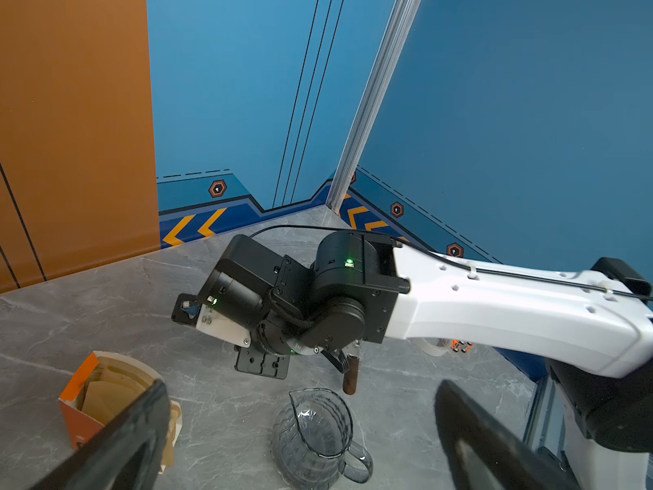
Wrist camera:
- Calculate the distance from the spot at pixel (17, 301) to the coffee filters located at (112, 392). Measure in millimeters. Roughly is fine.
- Best guess: 306 mm.
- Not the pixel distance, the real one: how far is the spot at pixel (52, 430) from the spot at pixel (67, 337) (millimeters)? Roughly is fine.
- About 129 mm apart.
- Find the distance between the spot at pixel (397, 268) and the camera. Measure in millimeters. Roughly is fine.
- It's about 225 mm away.
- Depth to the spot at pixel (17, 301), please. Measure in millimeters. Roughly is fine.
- Roughly 408 mm.
